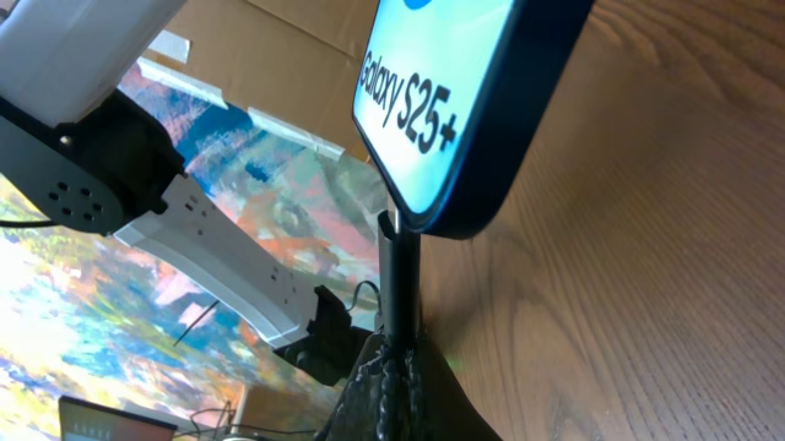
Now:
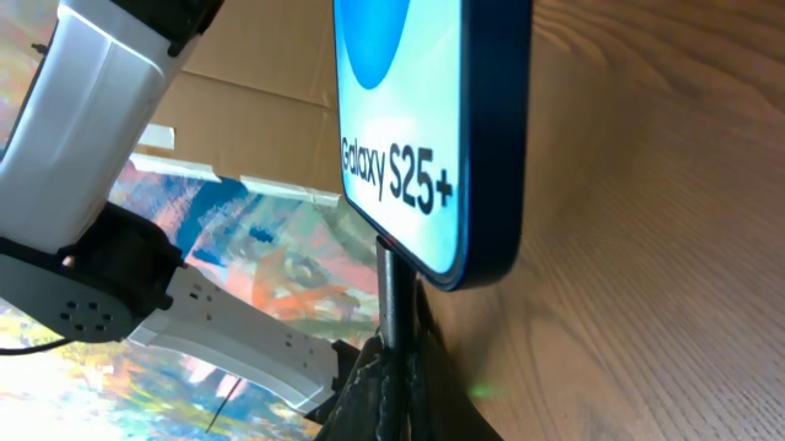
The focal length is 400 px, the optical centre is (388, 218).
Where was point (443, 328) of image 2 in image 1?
[424, 297]
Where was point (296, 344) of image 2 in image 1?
[280, 279]
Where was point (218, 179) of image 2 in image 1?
[225, 105]
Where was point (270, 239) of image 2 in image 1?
[265, 178]
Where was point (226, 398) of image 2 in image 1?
[189, 326]
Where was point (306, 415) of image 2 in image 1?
[274, 351]
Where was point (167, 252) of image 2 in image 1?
[169, 156]
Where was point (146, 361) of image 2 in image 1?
[115, 273]
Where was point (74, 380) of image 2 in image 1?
[39, 276]
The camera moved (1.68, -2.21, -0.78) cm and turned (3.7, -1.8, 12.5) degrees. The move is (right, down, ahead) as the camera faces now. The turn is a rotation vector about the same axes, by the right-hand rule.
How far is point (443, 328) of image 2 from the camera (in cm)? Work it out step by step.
In image 1: (424, 297)
Lens distortion: small
Without the rotation = (424, 297) rotated by (-3.7, 1.8, -12.5) degrees = (457, 313)
Parallax in y = 313 - 328 = -15 px
Pixels from centre = 313 - 218 = 95 px
Depth = (focal length * move down - pixels from centre * move ahead) / parallax = (400 * (-2.21) - 95 * (-0.78)) / (-15) = (-884 - (-74.1)) / (-15) = -809.9 / (-15) = 54.0 cm
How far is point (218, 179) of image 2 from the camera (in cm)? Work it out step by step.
In image 1: (225, 105)
Lens distortion: small
Without the rotation = (225, 105) rotated by (-3.7, 1.8, -12.5) degrees = (224, 169)
Parallax in y = 169 - 179 = -10 px
Pixels from centre = 169 - 218 = -49 px
Depth = (focal length * move down - pixels from centre * move ahead) / parallax = (400 * (-2.21) - (-49) * (-0.78)) / (-10) = (-884 - 38.22) / (-10) = -922.22 / (-10) = 92.2 cm
